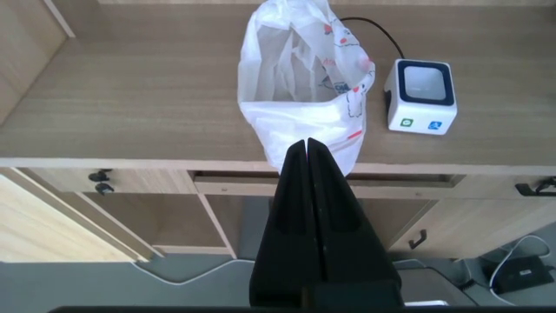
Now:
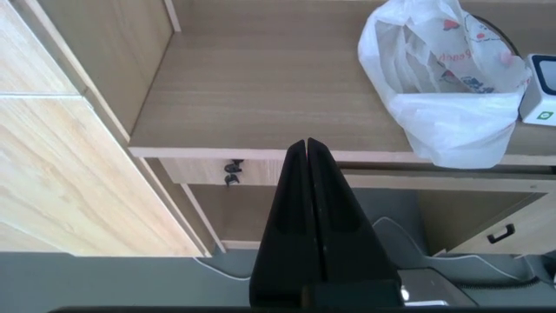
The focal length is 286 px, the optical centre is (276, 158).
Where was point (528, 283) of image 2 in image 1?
[465, 286]
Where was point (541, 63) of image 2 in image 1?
[406, 68]
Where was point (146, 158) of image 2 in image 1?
[18, 168]
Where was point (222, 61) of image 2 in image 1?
[106, 68]
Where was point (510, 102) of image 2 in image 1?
[329, 111]
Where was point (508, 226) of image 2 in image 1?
[421, 232]
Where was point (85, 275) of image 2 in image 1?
[19, 281]
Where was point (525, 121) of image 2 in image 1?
[390, 128]
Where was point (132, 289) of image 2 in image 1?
[66, 294]
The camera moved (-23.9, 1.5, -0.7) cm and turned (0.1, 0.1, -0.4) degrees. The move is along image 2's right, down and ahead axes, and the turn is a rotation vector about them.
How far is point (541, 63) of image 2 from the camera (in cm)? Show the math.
In image 1: (406, 68)
Lens distortion: small
Without the rotation = (406, 68) rotated by (-0.1, -0.1, 0.4) degrees = (406, 70)
Shift in x = 406 − 541 = -135 px
Pixels from centre = 406 − 276 = 130 px
Depth = (focal length × move right − pixels from centre × move ahead) ÷ shift = (286 × (-23.9) − 130 × (-0.7)) ÷ (-135) = (-6835.4 − (-91)) ÷ (-135) = -6744.4 ÷ (-135) = 50.0 cm
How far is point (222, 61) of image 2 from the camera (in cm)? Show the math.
In image 1: (106, 68)
Lens distortion: small
Without the rotation = (106, 68) rotated by (-0.1, -0.1, 0.4) degrees = (106, 67)
Shift in x = 106 − 222 = -116 px
Pixels from centre = 106 − 276 = -170 px
Depth = (focal length × move right − pixels from centre × move ahead) ÷ shift = (286 × (-23.9) − (-170) × (-0.7)) ÷ (-116) = (-6835.4 − 119) ÷ (-116) = -6954.4 ÷ (-116) = 60.0 cm
